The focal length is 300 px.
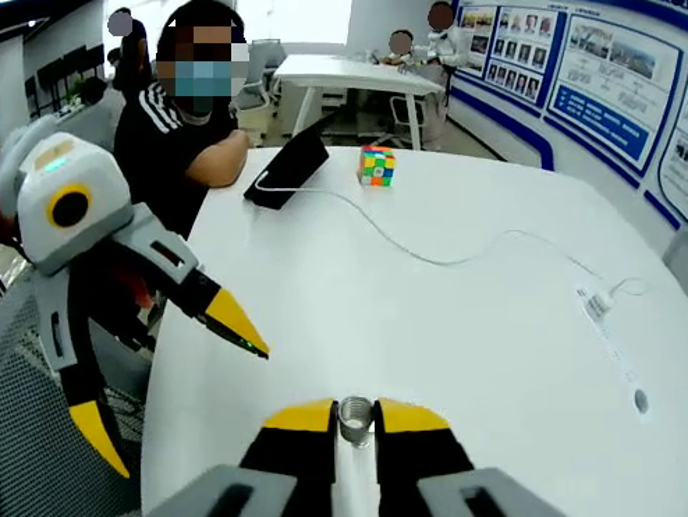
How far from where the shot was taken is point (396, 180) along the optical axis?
54.2 centimetres

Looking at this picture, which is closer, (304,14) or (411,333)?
(411,333)

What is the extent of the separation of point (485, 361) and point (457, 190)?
0.370m

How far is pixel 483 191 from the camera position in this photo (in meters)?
0.553

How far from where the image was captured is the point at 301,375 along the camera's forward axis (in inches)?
9.96

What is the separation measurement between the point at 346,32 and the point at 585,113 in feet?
10.772

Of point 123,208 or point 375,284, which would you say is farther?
point 375,284

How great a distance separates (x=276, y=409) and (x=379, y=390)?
0.307ft

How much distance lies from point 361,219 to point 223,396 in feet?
1.009

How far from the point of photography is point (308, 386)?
0.806 ft

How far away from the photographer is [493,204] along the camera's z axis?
518mm

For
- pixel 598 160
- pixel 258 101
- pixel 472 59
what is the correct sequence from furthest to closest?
1. pixel 472 59
2. pixel 258 101
3. pixel 598 160

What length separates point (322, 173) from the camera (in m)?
0.540

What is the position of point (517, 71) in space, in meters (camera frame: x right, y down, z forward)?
(1.746, -1.932, 2.166)

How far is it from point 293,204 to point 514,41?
3.283 m

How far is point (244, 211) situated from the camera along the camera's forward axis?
1.426ft

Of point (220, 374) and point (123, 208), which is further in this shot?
point (220, 374)

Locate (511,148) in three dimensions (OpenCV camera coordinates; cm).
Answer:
(173.5, -115.9, 254.6)

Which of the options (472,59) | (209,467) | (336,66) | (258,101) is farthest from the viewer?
(472,59)

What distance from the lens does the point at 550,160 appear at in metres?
2.030

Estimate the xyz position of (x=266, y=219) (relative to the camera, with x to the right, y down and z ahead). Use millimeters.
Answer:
(-115, -58, 422)

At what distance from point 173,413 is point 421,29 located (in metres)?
4.807

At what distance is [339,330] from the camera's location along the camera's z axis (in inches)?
11.52
